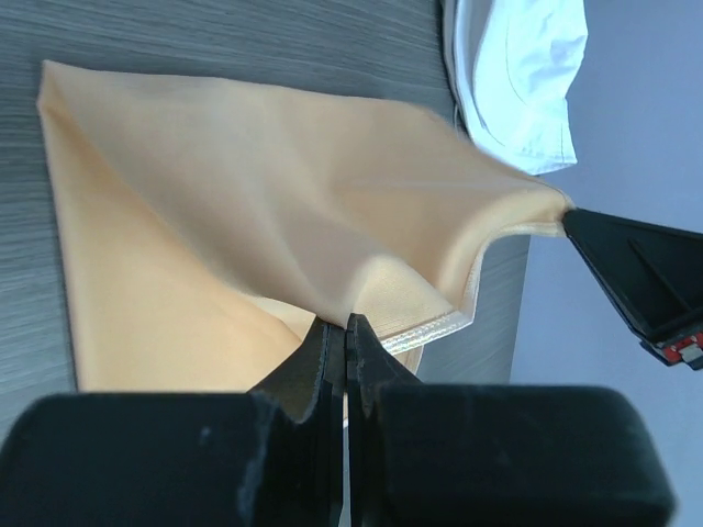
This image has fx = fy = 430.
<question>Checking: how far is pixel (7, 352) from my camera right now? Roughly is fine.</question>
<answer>21 cm</answer>
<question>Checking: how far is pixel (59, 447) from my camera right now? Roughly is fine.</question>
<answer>3 cm</answer>
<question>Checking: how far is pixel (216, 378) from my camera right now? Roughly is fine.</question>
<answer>28 cm</answer>
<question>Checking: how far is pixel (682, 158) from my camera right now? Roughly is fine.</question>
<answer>56 cm</answer>
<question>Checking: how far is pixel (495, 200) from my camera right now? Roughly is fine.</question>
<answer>25 cm</answer>
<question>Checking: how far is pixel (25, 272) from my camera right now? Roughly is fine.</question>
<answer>20 cm</answer>
